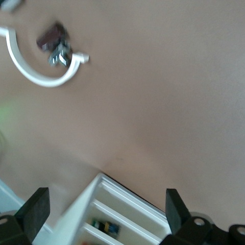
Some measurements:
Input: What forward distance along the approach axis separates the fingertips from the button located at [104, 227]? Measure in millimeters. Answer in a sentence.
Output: Along where the gripper points, the separation between its tips and the button located at [104, 227] is 347 mm.
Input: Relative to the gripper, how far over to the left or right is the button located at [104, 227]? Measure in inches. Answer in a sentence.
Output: To line the gripper up with the button located at [104, 227], it needs to move 1.3 in to the left.
